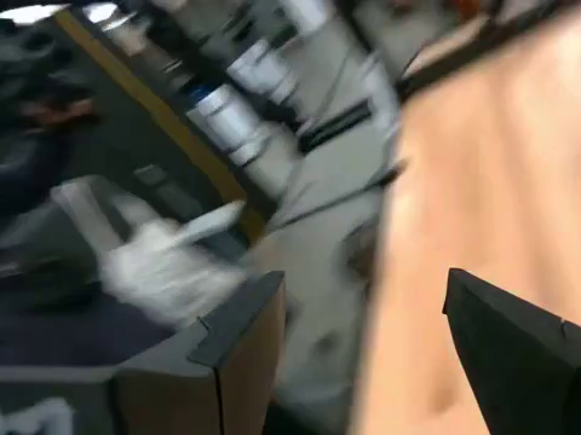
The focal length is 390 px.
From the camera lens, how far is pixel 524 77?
53.4 centimetres

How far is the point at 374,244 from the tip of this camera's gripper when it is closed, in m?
0.410

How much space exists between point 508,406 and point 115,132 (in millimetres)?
2573

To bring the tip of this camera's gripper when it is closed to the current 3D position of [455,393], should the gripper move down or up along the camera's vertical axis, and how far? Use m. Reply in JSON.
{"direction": "down", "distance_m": 0.124}

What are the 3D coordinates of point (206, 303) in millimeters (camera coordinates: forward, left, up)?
(1241, 258, -270)

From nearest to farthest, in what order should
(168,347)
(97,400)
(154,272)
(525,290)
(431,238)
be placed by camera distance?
1. (97,400)
2. (168,347)
3. (525,290)
4. (431,238)
5. (154,272)

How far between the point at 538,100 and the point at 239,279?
3.401 feet

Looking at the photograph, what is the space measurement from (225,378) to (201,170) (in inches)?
105.82

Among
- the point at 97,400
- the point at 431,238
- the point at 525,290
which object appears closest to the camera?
the point at 97,400

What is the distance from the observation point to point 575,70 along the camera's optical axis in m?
0.467

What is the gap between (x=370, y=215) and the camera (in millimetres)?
566

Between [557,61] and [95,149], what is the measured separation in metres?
2.252

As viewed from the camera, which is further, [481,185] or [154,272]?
[154,272]

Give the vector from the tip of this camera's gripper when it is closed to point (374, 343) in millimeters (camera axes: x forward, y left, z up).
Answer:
(289, -67, -112)

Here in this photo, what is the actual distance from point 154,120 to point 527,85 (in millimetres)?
2420

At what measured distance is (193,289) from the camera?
1238mm

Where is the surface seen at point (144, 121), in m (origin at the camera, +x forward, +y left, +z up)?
(2.525, 0.902, 0.601)

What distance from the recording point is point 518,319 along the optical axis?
0.229 feet

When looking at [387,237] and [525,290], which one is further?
[387,237]

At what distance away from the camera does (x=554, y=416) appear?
58 mm

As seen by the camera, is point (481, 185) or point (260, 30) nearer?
point (481, 185)

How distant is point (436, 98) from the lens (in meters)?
0.671

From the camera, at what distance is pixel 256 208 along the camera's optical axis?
9.275ft

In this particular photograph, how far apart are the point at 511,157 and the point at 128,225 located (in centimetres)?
111.4

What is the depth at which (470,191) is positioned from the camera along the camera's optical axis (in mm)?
451

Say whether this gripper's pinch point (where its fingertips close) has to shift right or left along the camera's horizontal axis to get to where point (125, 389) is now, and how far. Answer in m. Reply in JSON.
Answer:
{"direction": "left", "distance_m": 0.036}

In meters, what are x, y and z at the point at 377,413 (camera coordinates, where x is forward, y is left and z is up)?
(0.340, -0.078, -0.176)
